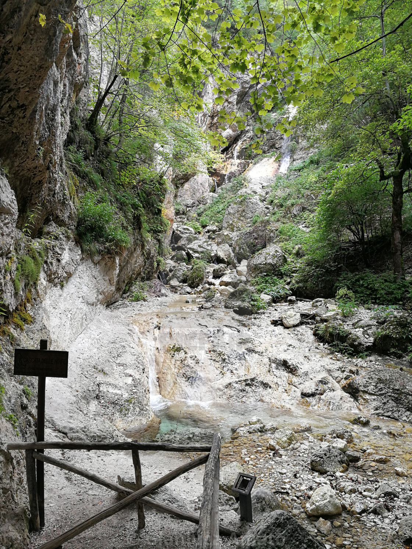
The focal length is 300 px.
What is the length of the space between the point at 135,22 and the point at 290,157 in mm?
19432

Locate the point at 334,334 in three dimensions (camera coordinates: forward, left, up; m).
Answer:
(8.32, -3.52, -1.65)

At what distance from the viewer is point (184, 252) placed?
2023 cm

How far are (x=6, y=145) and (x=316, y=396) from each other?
731 cm

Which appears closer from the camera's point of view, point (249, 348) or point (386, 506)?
point (386, 506)

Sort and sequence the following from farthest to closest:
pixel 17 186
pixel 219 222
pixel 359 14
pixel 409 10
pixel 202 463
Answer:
pixel 219 222, pixel 359 14, pixel 409 10, pixel 17 186, pixel 202 463

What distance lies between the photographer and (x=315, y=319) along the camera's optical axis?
9.74 m

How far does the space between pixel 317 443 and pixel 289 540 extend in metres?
3.05

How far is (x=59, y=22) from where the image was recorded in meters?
3.62

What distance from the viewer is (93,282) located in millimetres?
8797

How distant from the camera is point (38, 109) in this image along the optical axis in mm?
4254

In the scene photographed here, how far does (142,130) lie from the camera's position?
36.3 ft

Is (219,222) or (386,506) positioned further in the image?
(219,222)

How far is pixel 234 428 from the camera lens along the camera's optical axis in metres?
5.86

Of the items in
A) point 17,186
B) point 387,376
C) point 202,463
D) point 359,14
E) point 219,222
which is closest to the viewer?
point 202,463

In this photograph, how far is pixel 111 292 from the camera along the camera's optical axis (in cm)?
1030

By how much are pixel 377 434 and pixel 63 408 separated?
5.41m

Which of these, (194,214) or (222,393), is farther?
(194,214)

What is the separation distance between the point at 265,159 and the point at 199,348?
78.8 feet

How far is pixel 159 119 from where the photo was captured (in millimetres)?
11797

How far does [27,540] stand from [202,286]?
13513mm

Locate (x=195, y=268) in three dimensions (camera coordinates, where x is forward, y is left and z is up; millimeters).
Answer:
(16859, 601, 326)

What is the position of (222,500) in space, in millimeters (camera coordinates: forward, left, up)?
(3619, -190, -2688)
